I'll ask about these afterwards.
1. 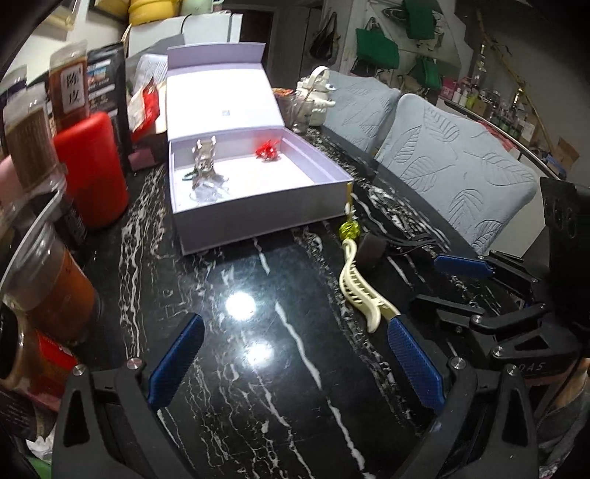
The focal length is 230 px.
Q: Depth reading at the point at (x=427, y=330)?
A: approx. 20.3 cm
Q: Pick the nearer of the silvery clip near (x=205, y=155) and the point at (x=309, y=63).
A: the silvery clip near (x=205, y=155)
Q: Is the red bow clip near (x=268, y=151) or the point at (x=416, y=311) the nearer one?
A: the point at (x=416, y=311)
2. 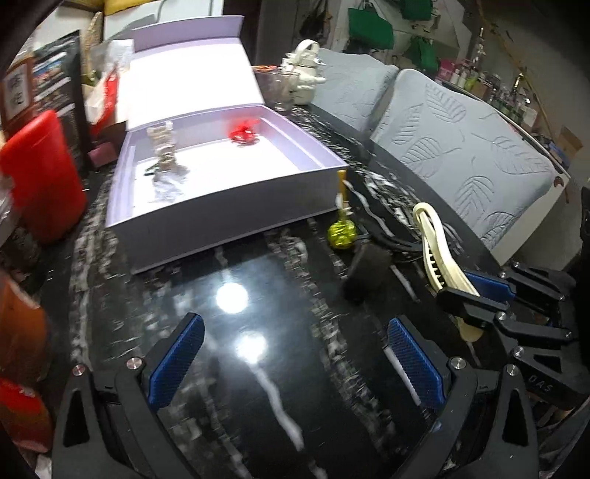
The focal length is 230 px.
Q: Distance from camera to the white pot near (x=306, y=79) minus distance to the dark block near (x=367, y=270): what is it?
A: approx. 28.8 cm
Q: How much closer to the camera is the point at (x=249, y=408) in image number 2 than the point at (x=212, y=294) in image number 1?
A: 8.6 cm
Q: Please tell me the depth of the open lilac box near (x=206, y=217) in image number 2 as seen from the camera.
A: approx. 17.0 cm
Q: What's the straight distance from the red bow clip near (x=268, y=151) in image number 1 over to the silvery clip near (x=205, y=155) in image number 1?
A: approx. 14.3 cm
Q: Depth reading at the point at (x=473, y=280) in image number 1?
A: approx. 26.2 cm
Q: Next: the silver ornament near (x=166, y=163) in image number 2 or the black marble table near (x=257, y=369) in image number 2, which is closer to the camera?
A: the black marble table
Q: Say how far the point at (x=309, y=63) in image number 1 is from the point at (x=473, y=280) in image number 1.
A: approx. 309.6 cm
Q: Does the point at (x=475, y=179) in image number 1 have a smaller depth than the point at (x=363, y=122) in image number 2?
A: yes
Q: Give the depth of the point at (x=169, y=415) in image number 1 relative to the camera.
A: approx. 12.1 cm
